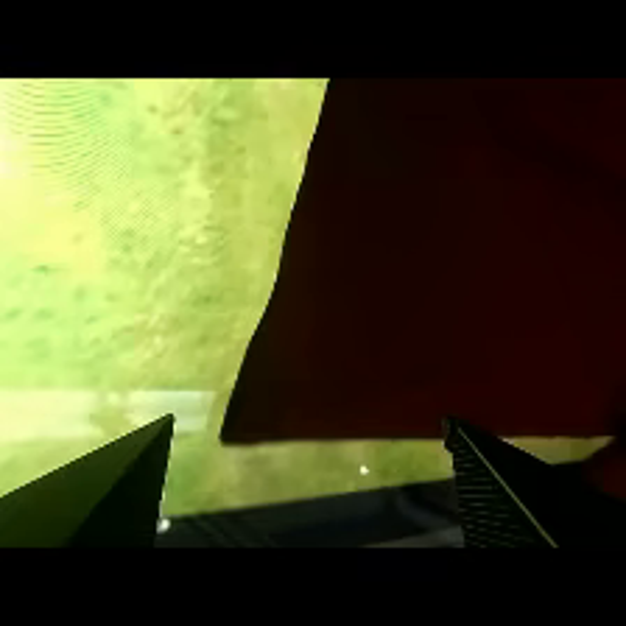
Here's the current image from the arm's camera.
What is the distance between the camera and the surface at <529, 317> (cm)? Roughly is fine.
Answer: about 39 centimeters
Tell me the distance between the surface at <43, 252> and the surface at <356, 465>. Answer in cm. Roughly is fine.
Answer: about 19 centimeters
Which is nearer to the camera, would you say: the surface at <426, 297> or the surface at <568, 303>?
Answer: the surface at <426, 297>
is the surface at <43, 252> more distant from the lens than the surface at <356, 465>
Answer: no
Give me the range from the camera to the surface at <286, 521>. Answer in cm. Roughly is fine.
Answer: about 32 centimeters
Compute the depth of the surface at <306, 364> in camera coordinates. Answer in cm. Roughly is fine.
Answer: about 30 centimeters
